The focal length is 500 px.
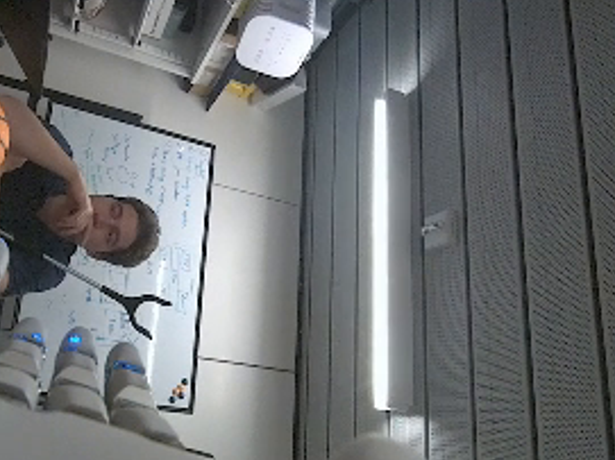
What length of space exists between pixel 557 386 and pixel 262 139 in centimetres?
190.0

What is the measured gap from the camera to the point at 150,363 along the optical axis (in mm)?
2032

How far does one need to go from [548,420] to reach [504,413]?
0.449 ft

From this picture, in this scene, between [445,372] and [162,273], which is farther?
[162,273]

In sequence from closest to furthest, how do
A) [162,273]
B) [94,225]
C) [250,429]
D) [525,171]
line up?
[94,225], [525,171], [162,273], [250,429]

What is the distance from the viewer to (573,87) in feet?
5.885

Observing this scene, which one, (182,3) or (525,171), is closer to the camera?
(525,171)

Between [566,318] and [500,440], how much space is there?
394mm

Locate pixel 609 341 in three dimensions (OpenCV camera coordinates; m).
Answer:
(0.745, 0.279, 1.498)

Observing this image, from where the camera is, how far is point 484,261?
1921 mm

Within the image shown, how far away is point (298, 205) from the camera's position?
2987mm

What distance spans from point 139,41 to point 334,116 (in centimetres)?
111.6

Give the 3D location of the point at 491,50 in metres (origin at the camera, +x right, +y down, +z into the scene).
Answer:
(0.622, -0.582, 2.130)

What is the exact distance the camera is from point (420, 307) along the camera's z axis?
6.908ft

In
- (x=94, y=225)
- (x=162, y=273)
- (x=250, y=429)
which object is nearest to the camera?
(x=94, y=225)

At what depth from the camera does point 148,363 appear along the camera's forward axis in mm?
2027

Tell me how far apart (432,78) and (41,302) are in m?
1.845

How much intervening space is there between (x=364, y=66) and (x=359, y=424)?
167.2cm

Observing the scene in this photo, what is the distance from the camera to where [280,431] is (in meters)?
2.559

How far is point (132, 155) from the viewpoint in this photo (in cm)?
225.3

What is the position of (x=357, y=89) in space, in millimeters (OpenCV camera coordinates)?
(217, -657, 2849)

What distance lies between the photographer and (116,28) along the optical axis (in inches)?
96.35
